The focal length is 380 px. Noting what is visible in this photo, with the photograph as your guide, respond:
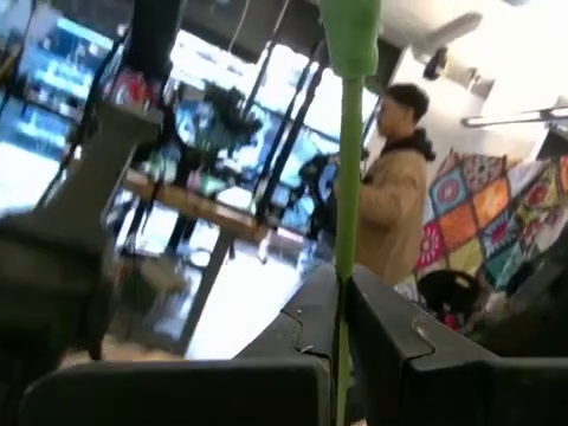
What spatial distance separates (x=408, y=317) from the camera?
7.1cm

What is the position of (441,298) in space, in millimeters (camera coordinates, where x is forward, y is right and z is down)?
(2216, 941, 511)

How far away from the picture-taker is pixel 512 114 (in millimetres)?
3647

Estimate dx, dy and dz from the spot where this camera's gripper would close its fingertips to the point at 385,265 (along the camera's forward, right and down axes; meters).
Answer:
(1.527, 0.423, 0.208)

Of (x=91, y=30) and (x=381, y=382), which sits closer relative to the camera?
(x=381, y=382)

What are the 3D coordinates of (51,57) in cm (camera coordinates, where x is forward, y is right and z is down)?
(364.5, -213.6, -143.2)

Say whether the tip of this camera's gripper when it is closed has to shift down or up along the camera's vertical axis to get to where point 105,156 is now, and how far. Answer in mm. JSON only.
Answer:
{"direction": "up", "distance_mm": 74}

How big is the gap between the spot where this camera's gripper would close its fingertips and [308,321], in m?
0.039

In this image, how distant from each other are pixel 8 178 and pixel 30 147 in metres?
0.334

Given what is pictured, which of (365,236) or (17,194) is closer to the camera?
(365,236)

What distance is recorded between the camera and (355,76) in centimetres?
8.8

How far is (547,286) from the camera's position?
0.264m

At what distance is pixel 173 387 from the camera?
0.118 ft

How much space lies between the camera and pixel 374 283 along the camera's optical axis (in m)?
0.090

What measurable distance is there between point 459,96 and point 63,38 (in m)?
4.031

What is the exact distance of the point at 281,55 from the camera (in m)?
4.018

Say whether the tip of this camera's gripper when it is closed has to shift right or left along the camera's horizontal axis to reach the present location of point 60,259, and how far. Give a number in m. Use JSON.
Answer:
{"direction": "left", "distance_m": 0.160}

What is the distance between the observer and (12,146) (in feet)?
11.846

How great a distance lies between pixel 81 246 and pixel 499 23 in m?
4.130

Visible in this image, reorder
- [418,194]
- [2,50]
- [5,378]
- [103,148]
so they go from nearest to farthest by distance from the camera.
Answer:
[5,378] → [103,148] → [418,194] → [2,50]

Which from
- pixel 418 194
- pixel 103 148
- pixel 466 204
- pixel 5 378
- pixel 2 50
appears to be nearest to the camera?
pixel 5 378

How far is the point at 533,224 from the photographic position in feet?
7.200

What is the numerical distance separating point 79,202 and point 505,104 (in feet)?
15.300

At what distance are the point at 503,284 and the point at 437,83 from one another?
2793 mm

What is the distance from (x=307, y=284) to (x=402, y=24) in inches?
189.57

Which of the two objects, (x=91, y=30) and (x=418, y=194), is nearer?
(x=418, y=194)

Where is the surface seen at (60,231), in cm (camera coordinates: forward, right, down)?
(26.6, -15.0, 1.2)
